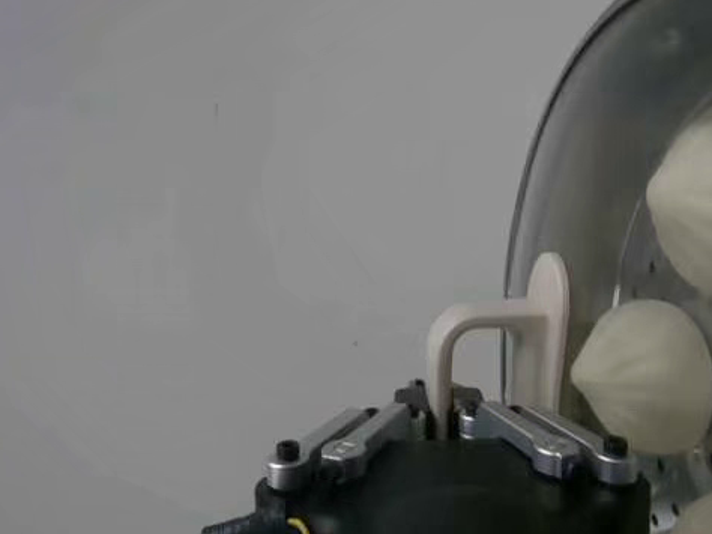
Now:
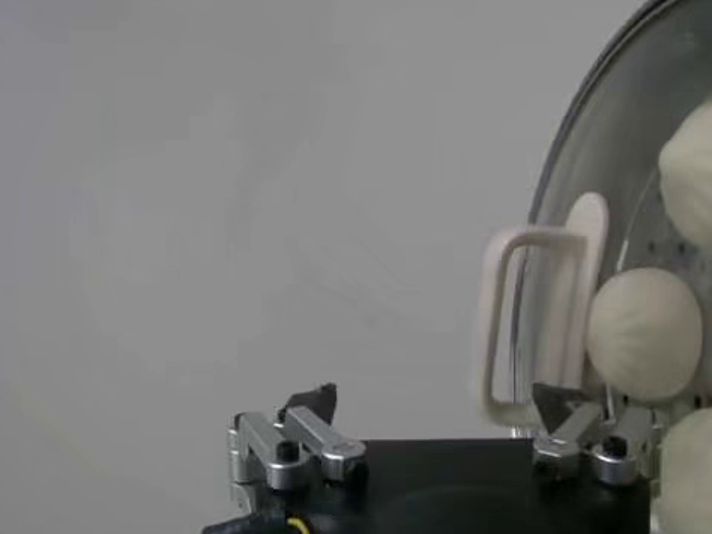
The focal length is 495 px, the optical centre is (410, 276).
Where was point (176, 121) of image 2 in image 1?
[128, 157]
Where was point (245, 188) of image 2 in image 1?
[211, 221]
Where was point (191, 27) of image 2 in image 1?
[129, 53]
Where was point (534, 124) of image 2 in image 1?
[515, 114]
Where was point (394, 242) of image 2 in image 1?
[377, 260]
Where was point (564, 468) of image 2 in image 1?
on the gripper
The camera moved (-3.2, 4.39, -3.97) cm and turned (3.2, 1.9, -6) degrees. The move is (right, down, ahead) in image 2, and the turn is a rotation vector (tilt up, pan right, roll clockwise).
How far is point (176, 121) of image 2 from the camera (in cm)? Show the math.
Same point in image 1: (128, 157)
Lens distortion: small
With the camera's turn undone = (128, 157) rotated by (-3.2, -1.9, 6) degrees = (123, 154)
Shift in x = 123 - 176 = -53 px
Pixels from centre = 123 - 410 = -287 px
Depth = (focal length · move right - pixels from centre · move ahead) / shift = (495 · (-3.2) - (-287) · (-3.97)) / (-53) = (-1584 - 1139.39) / (-53) = -2723.39 / (-53) = 51.4 cm
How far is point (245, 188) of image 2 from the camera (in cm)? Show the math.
Same point in image 1: (211, 221)
Lens distortion: small
With the camera's turn undone = (211, 221) rotated by (-3.2, -1.9, 6) degrees = (198, 227)
Shift in x = 198 - 245 = -47 px
Pixels from centre = 198 - 410 = -212 px
Depth = (focal length · move right - pixels from centre · move ahead) / shift = (495 · (-3.2) - (-212) · (-3.97)) / (-47) = (-1584 - 841.64) / (-47) = -2425.64 / (-47) = 51.6 cm
